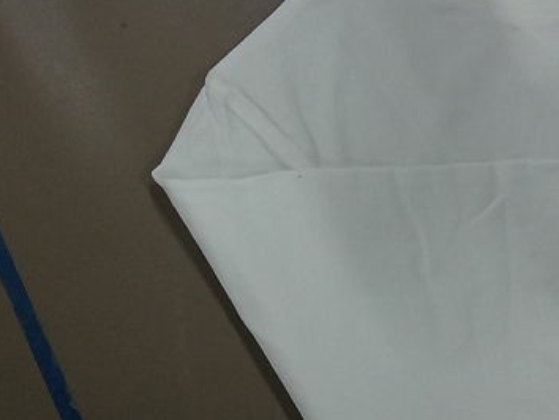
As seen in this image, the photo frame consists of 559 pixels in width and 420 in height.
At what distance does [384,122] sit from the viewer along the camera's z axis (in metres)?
0.448

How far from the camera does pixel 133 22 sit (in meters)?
0.448

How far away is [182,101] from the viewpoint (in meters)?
0.439

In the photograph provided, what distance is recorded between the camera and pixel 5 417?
0.382 m

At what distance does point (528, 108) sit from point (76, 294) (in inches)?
11.52

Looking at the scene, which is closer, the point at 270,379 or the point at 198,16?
the point at 270,379

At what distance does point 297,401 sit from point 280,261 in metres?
0.078

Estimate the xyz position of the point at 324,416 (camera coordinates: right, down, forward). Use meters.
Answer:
(0.024, 0.112, 0.397)

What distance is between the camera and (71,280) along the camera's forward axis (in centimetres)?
40.4

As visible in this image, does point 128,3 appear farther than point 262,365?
Yes

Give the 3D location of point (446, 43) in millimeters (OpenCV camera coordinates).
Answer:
(104, -104, 466)

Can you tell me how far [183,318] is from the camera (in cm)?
40.6

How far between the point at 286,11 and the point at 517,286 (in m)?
0.216

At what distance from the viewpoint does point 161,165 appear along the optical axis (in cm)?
42.4

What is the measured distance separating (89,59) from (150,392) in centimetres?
20.0

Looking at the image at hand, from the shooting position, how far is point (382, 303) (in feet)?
1.373

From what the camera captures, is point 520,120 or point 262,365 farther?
point 520,120

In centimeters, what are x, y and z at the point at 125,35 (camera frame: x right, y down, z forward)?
(-9.4, -10.6, 44.5)

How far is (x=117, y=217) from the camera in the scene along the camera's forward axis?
0.416 m

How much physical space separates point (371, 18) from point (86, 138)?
192 mm
